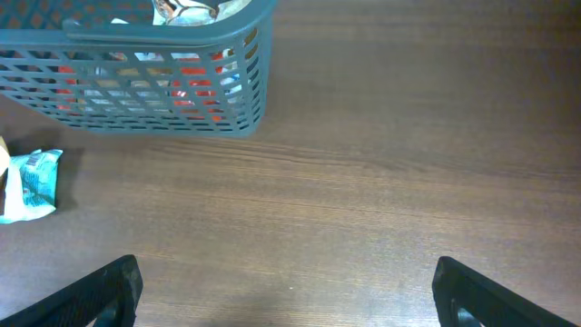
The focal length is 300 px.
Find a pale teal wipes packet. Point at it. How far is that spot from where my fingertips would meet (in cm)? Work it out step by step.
Where the fingertips would meet: at (287, 270), depth ≈ 9.5 cm
Pale teal wipes packet: at (31, 181), depth ≈ 45.9 cm
Ahead = object depth − fingertip depth = 45.9 − 9.5 = 36.4 cm
Right of the fingertips ≈ -40.4 cm
Down from the fingertips ≈ -0.5 cm
Total distance = √(ahead² + right² + down²) = √(36.4² + (-40.4)² + (-0.5)²) = 54.4 cm
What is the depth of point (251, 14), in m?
0.24
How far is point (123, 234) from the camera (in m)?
0.46
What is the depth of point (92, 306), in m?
0.07
